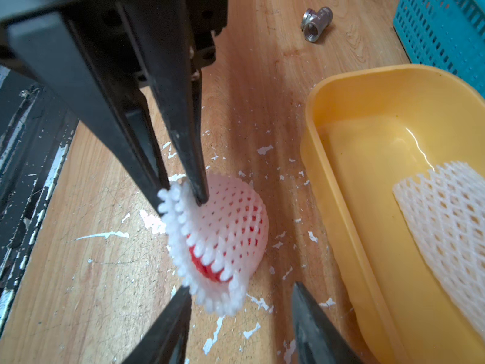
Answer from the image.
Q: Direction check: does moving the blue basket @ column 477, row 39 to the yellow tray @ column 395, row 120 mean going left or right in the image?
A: Left
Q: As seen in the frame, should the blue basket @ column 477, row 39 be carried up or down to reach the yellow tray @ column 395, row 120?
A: Down
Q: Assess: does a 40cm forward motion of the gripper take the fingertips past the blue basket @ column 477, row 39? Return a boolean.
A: True
